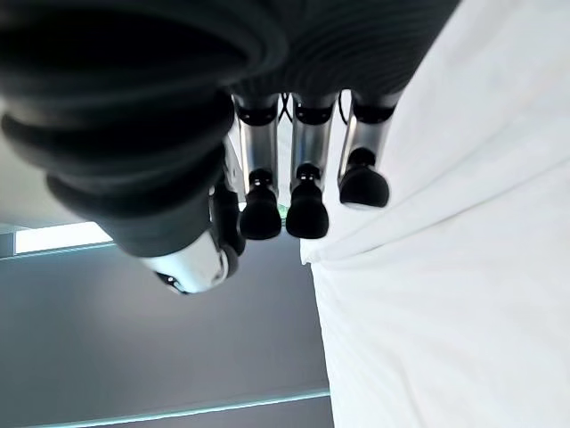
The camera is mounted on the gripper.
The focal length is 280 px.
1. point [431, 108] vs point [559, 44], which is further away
point [431, 108]
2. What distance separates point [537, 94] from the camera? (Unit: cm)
9.2
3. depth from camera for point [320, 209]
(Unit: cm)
13.0
